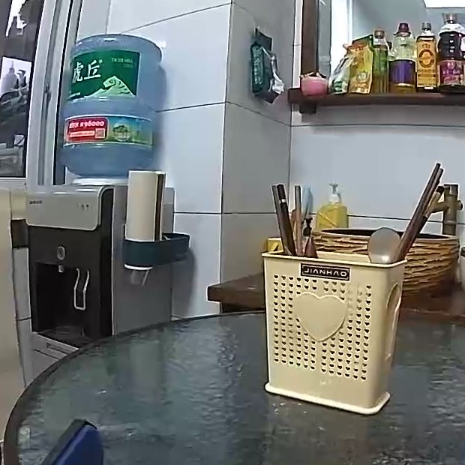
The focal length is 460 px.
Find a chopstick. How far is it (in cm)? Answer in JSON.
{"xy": [429, 190], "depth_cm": 48.1}
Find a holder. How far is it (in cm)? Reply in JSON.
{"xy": [329, 305], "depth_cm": 46.2}
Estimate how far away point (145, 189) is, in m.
1.033
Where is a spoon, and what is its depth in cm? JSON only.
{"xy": [383, 241], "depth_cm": 48.1}
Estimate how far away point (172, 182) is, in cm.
126.1
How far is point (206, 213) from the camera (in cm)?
122.4
